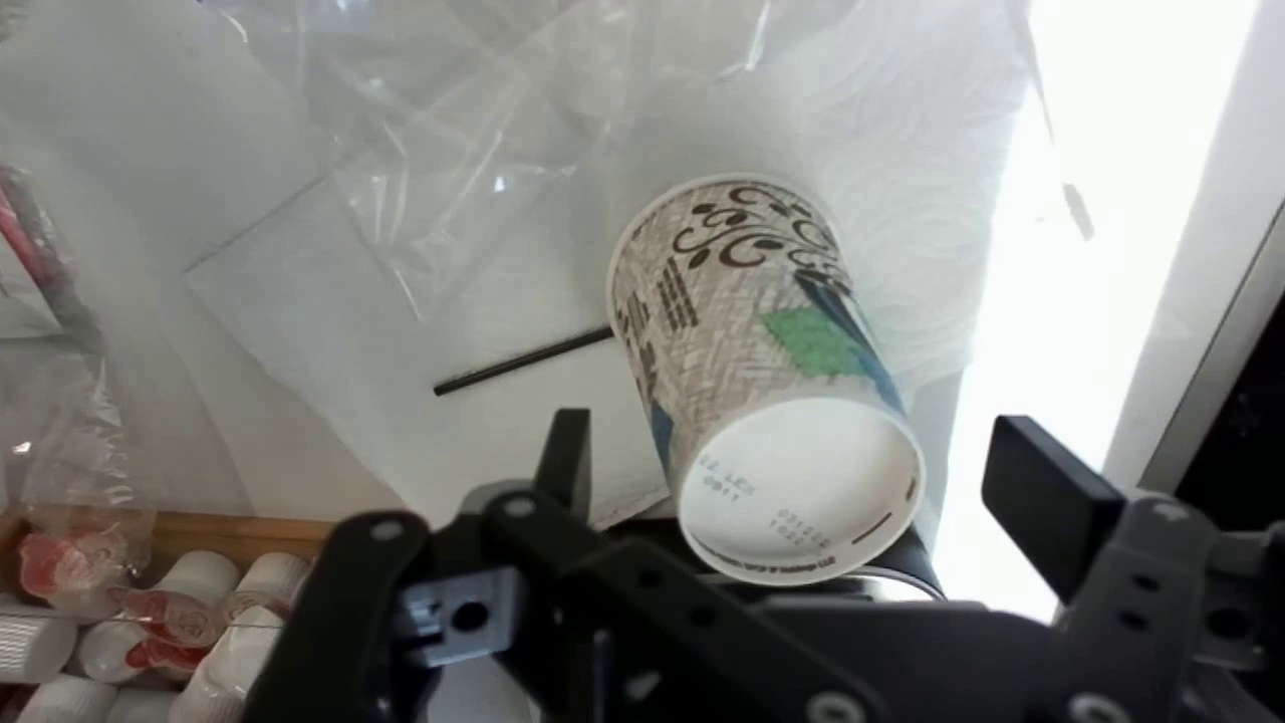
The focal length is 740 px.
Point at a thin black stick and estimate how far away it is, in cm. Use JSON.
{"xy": [522, 358], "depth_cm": 28.8}
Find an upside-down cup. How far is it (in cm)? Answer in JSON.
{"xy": [768, 373], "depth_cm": 17.8}
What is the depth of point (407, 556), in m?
0.102
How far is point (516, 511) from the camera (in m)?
0.114
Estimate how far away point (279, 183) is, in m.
0.249
